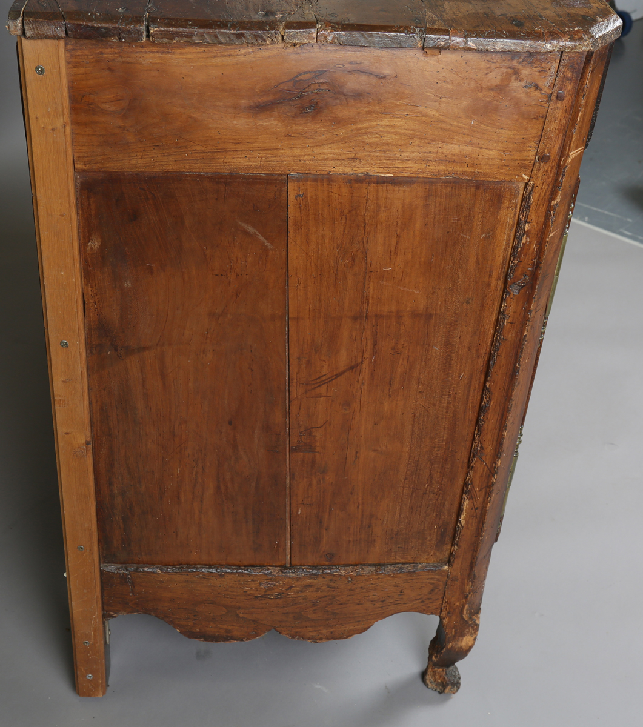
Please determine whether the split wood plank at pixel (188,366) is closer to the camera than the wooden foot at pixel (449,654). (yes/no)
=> Yes.
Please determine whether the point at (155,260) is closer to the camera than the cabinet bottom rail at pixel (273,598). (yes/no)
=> Yes.
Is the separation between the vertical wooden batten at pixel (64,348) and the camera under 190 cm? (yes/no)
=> Yes.
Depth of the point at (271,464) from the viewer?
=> It's about 163.0 cm away.
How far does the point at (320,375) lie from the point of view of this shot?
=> The point at (320,375) sits about 156.4 cm away.
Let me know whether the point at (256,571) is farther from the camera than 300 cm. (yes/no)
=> No.
